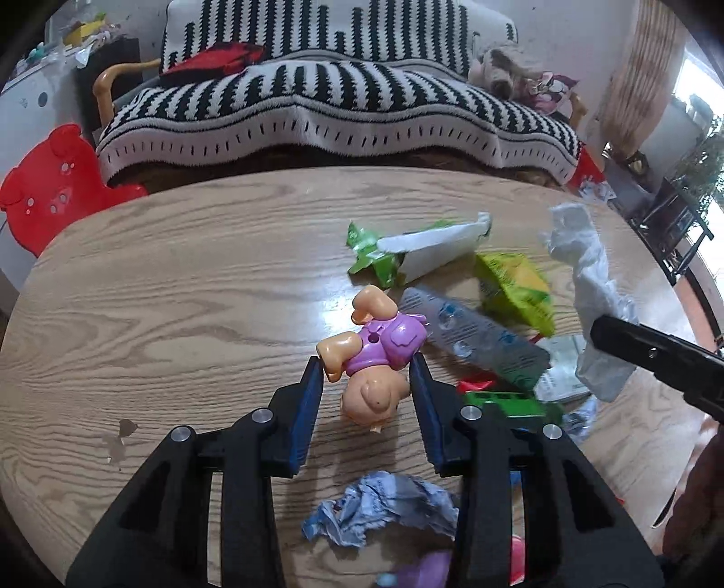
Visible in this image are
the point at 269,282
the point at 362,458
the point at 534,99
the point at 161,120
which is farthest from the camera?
the point at 534,99

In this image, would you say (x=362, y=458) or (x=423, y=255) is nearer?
(x=362, y=458)

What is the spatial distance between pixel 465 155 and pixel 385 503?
0.84 meters

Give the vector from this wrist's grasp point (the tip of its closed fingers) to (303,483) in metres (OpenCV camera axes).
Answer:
(-0.034, 0.076, 0.001)

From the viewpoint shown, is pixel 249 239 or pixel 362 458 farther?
pixel 249 239

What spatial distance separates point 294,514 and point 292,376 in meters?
0.09

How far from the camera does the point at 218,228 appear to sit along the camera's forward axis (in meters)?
0.24

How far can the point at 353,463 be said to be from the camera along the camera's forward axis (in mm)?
142

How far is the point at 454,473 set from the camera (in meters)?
0.06

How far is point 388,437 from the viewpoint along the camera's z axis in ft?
0.51

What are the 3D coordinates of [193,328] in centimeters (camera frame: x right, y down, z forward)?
(-12.6, 2.6, 17.9)

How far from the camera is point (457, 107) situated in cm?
60.1

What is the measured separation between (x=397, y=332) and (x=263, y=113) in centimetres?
65.2

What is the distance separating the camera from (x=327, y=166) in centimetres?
66.3

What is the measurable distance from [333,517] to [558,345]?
207 millimetres

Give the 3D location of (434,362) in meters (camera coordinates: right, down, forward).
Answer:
(0.050, 0.049, 0.186)

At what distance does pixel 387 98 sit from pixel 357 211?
511 millimetres

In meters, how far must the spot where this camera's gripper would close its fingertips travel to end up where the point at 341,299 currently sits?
0.09

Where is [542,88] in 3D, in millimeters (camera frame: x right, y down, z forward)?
(690, -785, 674)

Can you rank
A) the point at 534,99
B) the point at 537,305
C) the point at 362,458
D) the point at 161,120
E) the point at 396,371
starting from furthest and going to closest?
1. the point at 534,99
2. the point at 161,120
3. the point at 537,305
4. the point at 362,458
5. the point at 396,371

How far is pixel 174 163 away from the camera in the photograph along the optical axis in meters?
0.55

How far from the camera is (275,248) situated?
231mm

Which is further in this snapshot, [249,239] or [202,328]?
[249,239]

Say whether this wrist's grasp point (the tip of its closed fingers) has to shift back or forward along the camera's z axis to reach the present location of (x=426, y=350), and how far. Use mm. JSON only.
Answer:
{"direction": "forward", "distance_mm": 60}

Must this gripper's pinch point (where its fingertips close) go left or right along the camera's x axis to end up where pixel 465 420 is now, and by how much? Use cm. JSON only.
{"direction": "right", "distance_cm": 3.1}

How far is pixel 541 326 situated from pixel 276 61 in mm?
1099

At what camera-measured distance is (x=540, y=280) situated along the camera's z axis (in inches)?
7.00
